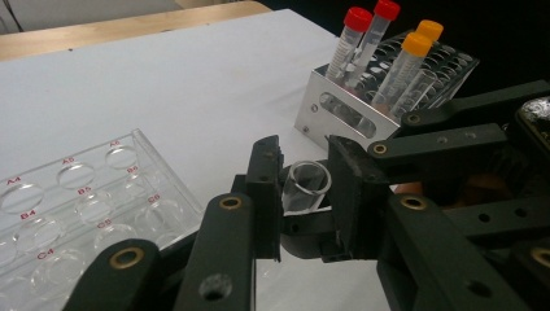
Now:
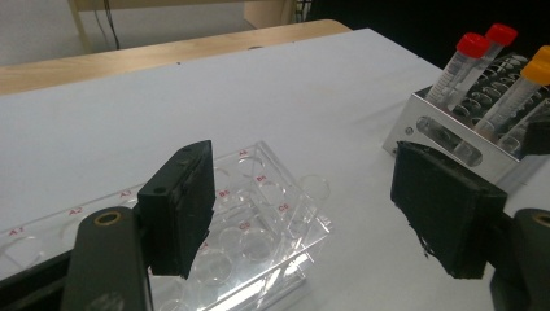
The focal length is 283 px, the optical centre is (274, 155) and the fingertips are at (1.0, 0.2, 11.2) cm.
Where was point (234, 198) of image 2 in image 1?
[97, 195]
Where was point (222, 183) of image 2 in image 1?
[84, 179]
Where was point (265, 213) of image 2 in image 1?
[132, 207]
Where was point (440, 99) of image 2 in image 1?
[337, 74]
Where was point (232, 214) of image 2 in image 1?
[93, 213]
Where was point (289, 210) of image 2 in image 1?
[161, 201]
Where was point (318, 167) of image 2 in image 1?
[226, 152]
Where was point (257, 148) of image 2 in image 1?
[133, 137]
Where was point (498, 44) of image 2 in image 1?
[385, 19]
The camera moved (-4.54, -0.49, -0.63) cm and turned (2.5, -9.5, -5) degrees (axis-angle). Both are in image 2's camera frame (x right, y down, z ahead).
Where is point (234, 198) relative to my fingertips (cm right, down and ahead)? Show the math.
In image 1: (97, 195)
Lens distortion: small
Without the rotation = (97, 195) rotated by (-2.5, 9.5, 5) degrees = (153, 191)
Disparity in x = 153 − 234 = -81 px
Pixels from centre = 153 − 274 = -121 px
Depth = (focal length × move right − pixels from centre × move ahead) / disparity = (283 × (-4.54) − (-121) × (-0.63)) / (-81) = (-1284.82 − 76.23) / (-81) = -1361.05 / (-81) = 16.8 cm
Right of the camera = (x − centre x) × depth / focal length = (234 − 274) × 16.8 / 283 = -2.4 cm
Down from the camera = (y − centre y) × depth / focal length = (198 − 155) × 16.8 / 283 = 2.6 cm
Offset = (right, down, depth) − fingertips = (-2.4, 2.6, 16.8) − (1.0, 0.2, 11.2) = (-3.4, 2.4, 5.6) cm
If I closed now, would that point be between the fingertips? no
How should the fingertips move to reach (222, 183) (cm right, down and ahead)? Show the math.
In image 1: (84, 179)
Lens distortion: small
Without the rotation = (84, 179) rotated by (-2.5, 9.5, 5) degrees = (144, 175)
Disparity in x = 144 − 222 = -78 px
Pixels from centre = 144 − 274 = -130 px
Depth = (focal length × move right − pixels from centre × move ahead) / disparity = (283 × (-4.54) − (-130) × (-0.63)) / (-78) = (-1284.82 − 81.9) / (-78) = -1366.72 / (-78) = 17.5 cm
Right of the camera = (x − centre x) × depth / focal length = (222 − 274) × 17.5 / 283 = -3.2 cm
Down from the camera = (y − centre y) × depth / focal length = (183 − 155) × 17.5 / 283 = 1.7 cm
Offset = (right, down, depth) − fingertips = (-3.2, 1.7, 17.5) − (1.0, 0.2, 11.2) = (-4.2, 1.5, 6.3) cm
If I closed now, would that point be between the fingertips? no
